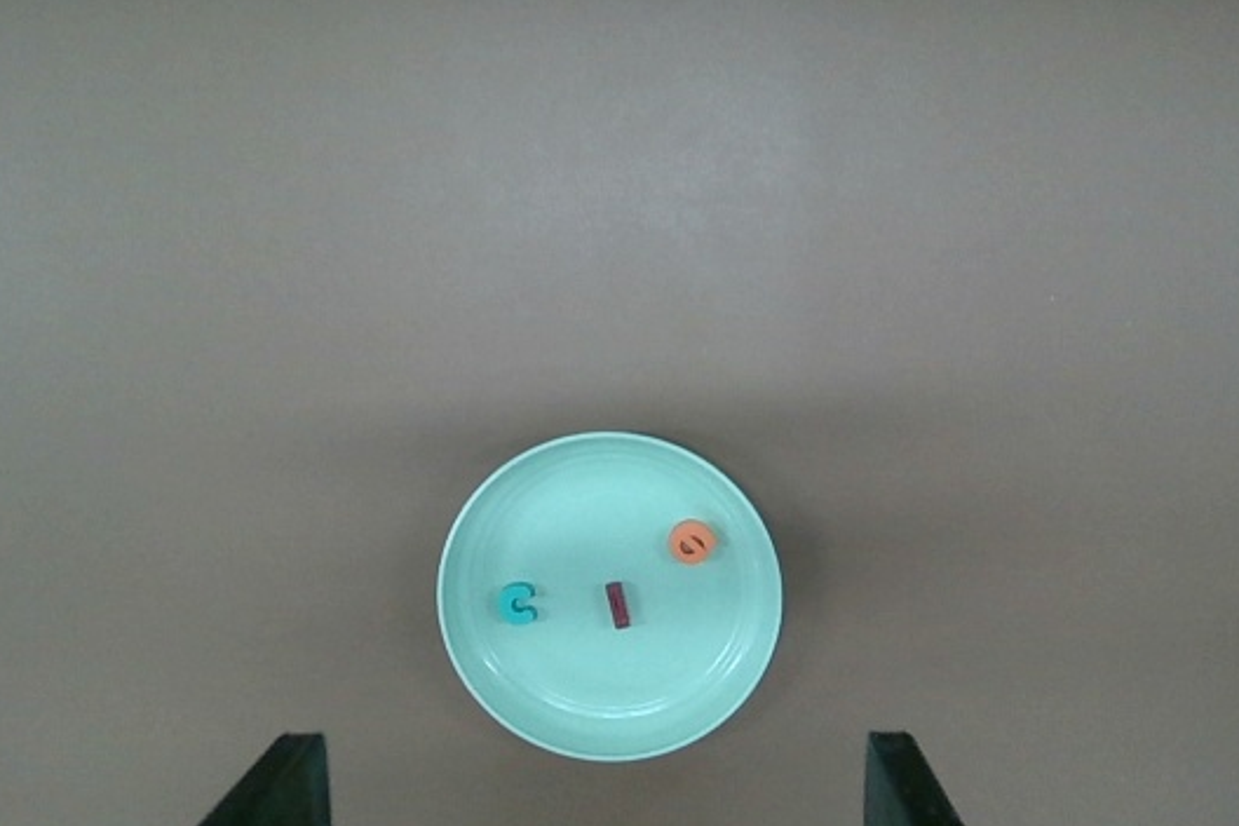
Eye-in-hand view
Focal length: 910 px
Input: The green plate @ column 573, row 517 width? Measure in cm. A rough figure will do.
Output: 20cm
